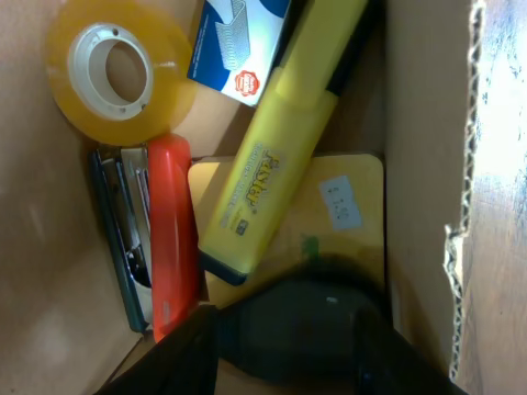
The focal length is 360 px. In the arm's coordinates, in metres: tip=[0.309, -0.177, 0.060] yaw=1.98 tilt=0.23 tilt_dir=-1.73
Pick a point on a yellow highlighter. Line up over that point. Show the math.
Yellow highlighter: pixel (298, 103)
Where the gripper would land: (305, 239)
Gap right in the picture ≈ -0.004 m
Gap up in the picture ≈ 0.053 m
Picture right, in the arm's axes = (cos(yaw), sin(yaw)) = (cos(1.98), sin(1.98)) = (-0.398, 0.917)
Picture up, in the arm's axes = (-sin(yaw), cos(yaw)) = (-0.917, -0.398)
Move = gap right * picture right + gap up * picture up = -0.004 * (-0.398, 0.917) + 0.053 * (-0.917, -0.398) = (-0.047, -0.025) m
New position = tip + move = (0.309, -0.177) + (-0.047, -0.025) = (0.262, -0.202) m
Length of the move = sqrt((-0.047)^2 + (-0.025)^2) = 0.053 m
Lined up before moving (within 0.02 m)? 0.053 >= 0.02, so no
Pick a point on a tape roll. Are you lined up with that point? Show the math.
Tape roll: pixel (98, 25)
Where the gripper would land: (305, 239)
Gap right in the picture ≈ -0.080 m
Gap up in the picture ≈ 0.079 m
Picture right, in the arm's axes = (cos(yaw), sin(yaw)) = (cos(1.98), sin(1.98)) = (-0.398, 0.917)
Picture up, in the arm's axes = (-sin(yaw), cos(yaw)) = (-0.917, -0.398)
Move = gap right * picture right + gap up * picture up = -0.080 * (-0.398, 0.917) + 0.079 * (-0.917, -0.398) = (-0.041, -0.105) m
New position = tip + move = (0.309, -0.177) + (-0.041, -0.105) = (0.268, -0.282) m
Length of the move = sqrt((-0.041)^2 + (-0.105)^2) = 0.113 m
Lined up (within 0.02 m)? 0.113 >= 0.02, so no
